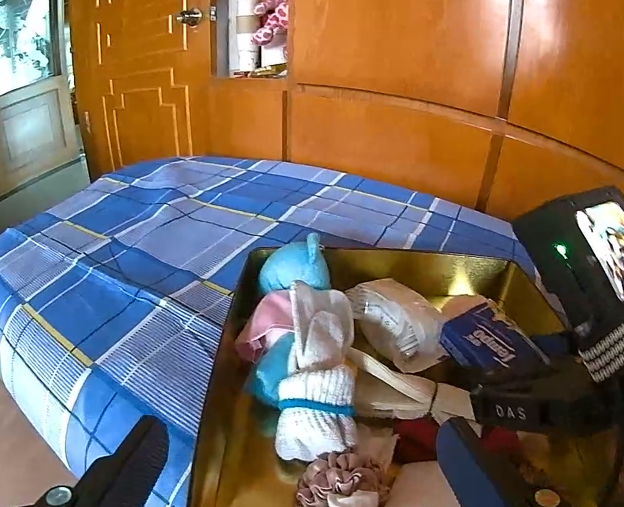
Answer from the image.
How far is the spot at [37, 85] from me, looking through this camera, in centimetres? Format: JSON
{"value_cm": 238.3}

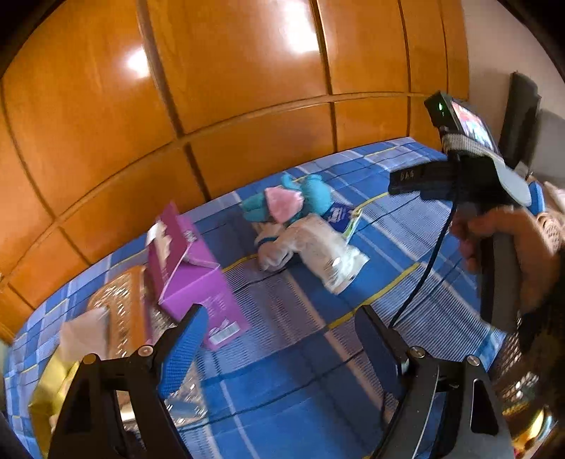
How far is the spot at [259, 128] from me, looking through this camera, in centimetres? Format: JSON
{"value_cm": 44.6}

